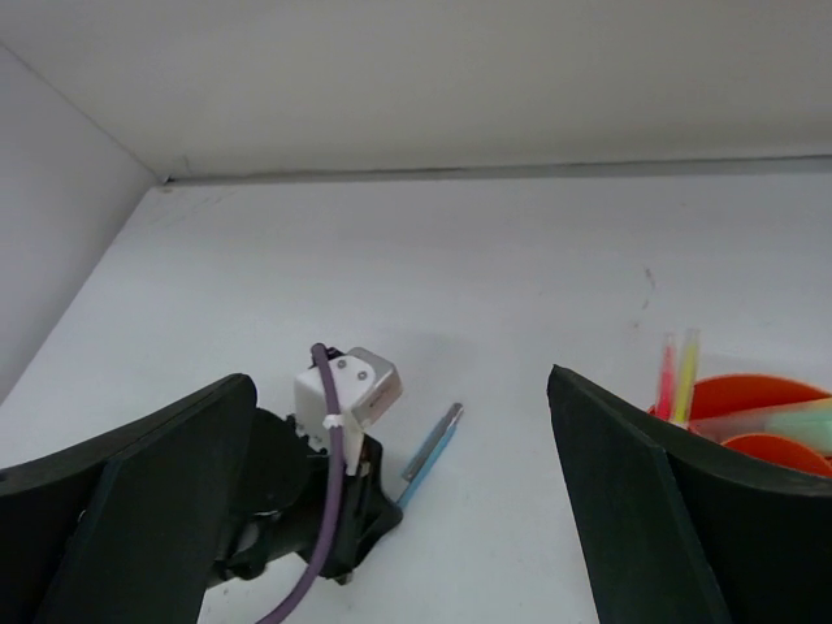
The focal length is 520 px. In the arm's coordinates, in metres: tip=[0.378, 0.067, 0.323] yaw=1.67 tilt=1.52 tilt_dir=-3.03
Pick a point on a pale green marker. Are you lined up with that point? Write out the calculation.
Pale green marker: at (780, 423)
Where the gripper would land if lowered straight down: (559, 567)
Gap right in the picture: about 0.142 m
Gap up in the picture: about 0.041 m
Picture right, in the arm's axes = (cos(yaw), sin(yaw)) = (cos(1.67), sin(1.67)) = (-0.099, 0.995)
Picture up, in the arm's axes = (-sin(yaw), cos(yaw)) = (-0.995, -0.099)
Move = gap right * picture right + gap up * picture up = 0.142 * (-0.099, 0.995) + 0.041 * (-0.995, -0.099) = (-0.055, 0.137) m
Target = tip + move = (0.378, 0.067) + (-0.055, 0.137) = (0.323, 0.204) m
Distance to move = sqrt((-0.055)^2 + 0.137^2) = 0.148 m
Lined up (within 0.02 m)? 0.148 >= 0.02, so no
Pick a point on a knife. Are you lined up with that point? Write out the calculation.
Knife: at (432, 456)
Where the gripper would land if lowered straight down: (559, 567)
Gap right in the picture: about -0.093 m
Gap up in the picture: about 0.096 m
Picture right, in the arm's axes = (cos(yaw), sin(yaw)) = (cos(1.67), sin(1.67)) = (-0.099, 0.995)
Picture up, in the arm's axes = (-sin(yaw), cos(yaw)) = (-0.995, -0.099)
Move = gap right * picture right + gap up * picture up = -0.093 * (-0.099, 0.995) + 0.096 * (-0.995, -0.099) = (-0.086, -0.102) m
Target = tip + move = (0.378, 0.067) + (-0.086, -0.102) = (0.292, -0.035) m
Distance to move = sqrt((-0.086)^2 + (-0.102)^2) = 0.133 m
Lined up (within 0.02 m)? 0.133 >= 0.02, so no
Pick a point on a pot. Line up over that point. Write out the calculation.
Pot: at (767, 397)
Where the gripper would land if lowered straight down: (559, 567)
Gap right in the picture: about 0.146 m
Gap up in the picture: about 0.065 m
Picture right, in the arm's axes = (cos(yaw), sin(yaw)) = (cos(1.67), sin(1.67)) = (-0.099, 0.995)
Picture up, in the arm's axes = (-sin(yaw), cos(yaw)) = (-0.995, -0.099)
Move = gap right * picture right + gap up * picture up = 0.146 * (-0.099, 0.995) + 0.065 * (-0.995, -0.099) = (-0.079, 0.139) m
Target = tip + move = (0.378, 0.067) + (-0.079, 0.139) = (0.299, 0.206) m
Distance to move = sqrt((-0.079)^2 + 0.139^2) = 0.160 m
Already lined up (within 0.02 m)? 0.160 >= 0.02, so no
